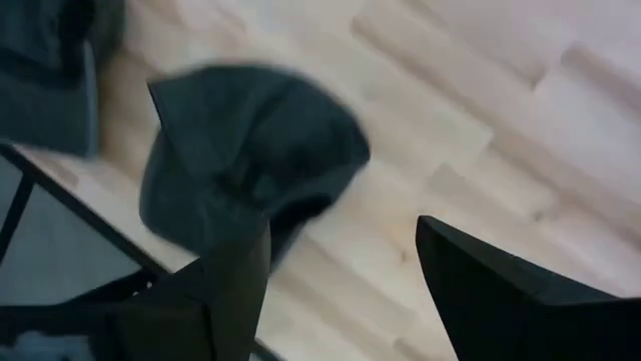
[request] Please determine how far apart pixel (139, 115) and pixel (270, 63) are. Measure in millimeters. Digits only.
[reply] 155
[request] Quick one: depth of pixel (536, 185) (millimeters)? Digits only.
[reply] 272
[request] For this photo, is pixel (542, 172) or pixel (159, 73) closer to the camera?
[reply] pixel (542, 172)
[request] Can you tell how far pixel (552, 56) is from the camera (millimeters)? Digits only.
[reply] 254
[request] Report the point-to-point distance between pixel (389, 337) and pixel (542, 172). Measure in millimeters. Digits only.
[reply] 209
